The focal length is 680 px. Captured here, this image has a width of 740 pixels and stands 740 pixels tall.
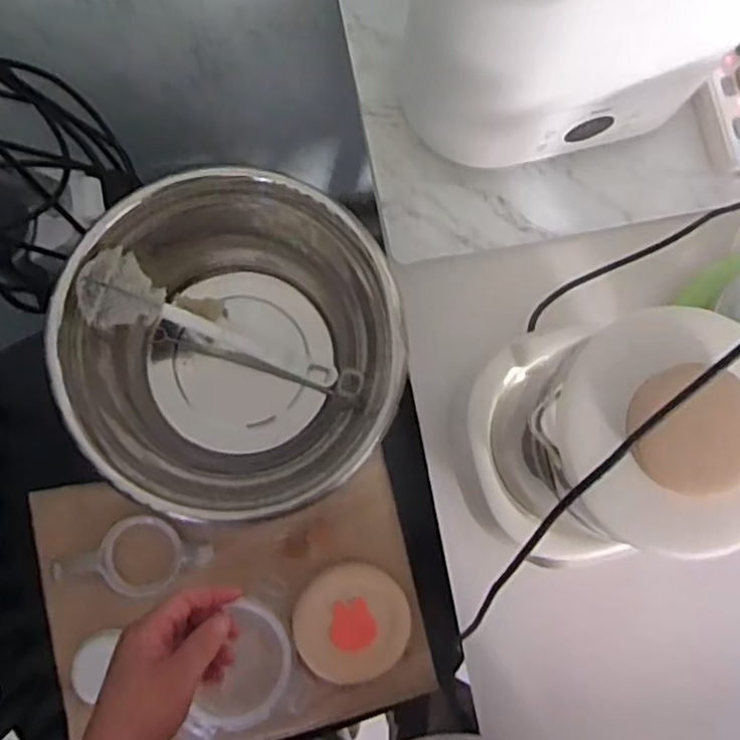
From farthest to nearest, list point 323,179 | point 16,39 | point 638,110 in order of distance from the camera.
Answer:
1. point 323,179
2. point 16,39
3. point 638,110

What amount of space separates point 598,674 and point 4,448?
0.554 m

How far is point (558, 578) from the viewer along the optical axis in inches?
23.50

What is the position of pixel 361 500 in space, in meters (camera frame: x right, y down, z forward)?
(-0.008, 0.120, 0.631)

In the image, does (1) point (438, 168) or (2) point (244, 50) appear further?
(2) point (244, 50)

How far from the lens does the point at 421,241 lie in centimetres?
61.2

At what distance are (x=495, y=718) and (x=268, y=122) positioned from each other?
32.16 inches

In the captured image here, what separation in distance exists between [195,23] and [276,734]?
71.1 cm

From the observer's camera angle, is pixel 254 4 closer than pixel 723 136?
No

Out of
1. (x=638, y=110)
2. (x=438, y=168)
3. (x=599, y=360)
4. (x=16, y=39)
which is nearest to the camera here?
(x=599, y=360)

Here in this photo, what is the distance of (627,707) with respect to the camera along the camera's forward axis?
0.565 meters

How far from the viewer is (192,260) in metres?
0.750

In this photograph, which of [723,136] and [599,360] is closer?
[599,360]

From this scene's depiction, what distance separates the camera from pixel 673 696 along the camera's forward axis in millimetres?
559

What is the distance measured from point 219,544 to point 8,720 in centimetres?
20.8

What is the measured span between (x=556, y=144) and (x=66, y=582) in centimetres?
56.6

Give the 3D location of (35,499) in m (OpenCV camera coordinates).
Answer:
(-0.296, 0.114, 0.604)

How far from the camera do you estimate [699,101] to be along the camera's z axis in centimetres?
62.4

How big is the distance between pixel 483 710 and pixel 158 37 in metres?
0.752

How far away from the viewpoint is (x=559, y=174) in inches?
24.88

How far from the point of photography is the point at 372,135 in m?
0.630

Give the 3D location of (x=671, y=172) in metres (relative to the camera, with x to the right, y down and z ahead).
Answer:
(0.281, -0.184, 0.635)

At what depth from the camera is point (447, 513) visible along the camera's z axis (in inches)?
23.41
